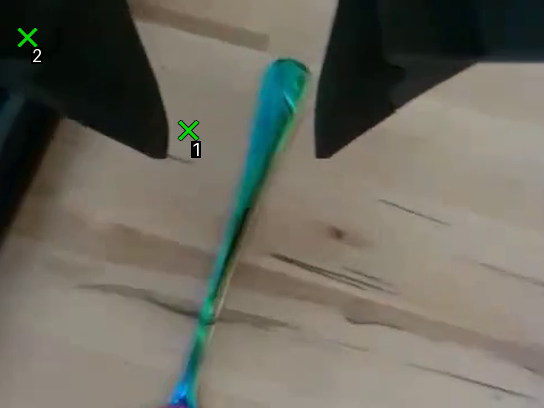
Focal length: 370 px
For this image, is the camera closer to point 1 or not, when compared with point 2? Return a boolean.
False
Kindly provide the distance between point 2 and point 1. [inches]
Approximately 3.7 inches.
